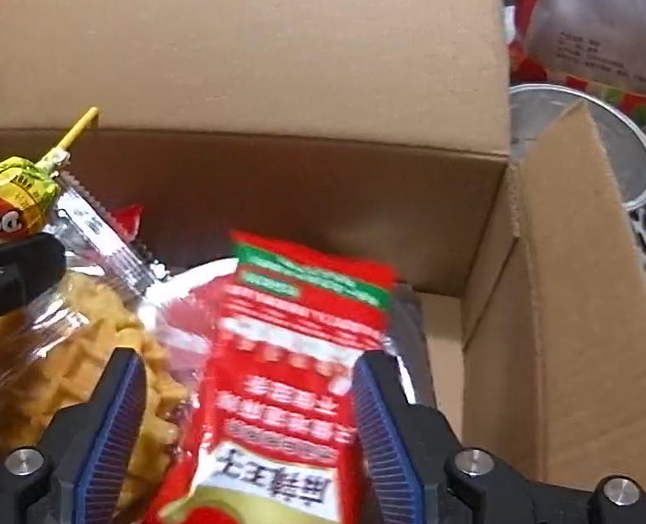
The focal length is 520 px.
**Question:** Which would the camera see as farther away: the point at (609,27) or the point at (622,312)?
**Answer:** The point at (609,27)

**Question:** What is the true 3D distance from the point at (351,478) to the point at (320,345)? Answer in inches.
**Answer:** 1.6 in

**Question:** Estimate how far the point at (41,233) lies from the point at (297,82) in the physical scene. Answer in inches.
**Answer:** 4.0 in

